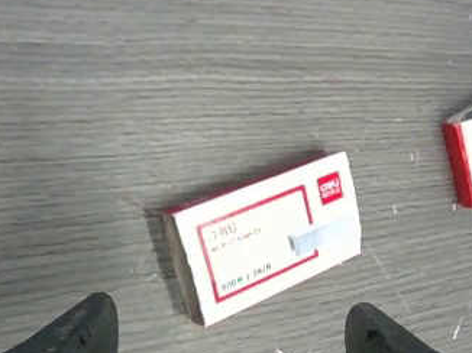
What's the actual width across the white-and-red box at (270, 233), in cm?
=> Approximately 3.7 centimetres
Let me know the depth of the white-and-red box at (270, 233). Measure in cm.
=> Approximately 20.6 centimetres
